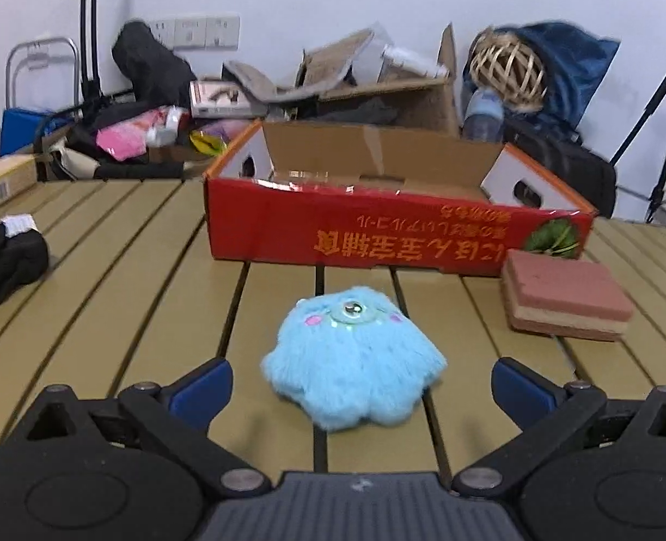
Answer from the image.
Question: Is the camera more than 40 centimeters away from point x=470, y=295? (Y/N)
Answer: N

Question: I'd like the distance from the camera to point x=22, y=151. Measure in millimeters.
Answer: 613

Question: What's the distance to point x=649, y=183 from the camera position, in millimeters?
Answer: 1071

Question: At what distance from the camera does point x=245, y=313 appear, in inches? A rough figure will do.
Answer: 11

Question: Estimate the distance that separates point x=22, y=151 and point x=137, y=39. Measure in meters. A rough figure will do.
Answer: 0.40

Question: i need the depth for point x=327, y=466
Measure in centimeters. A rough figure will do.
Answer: 18

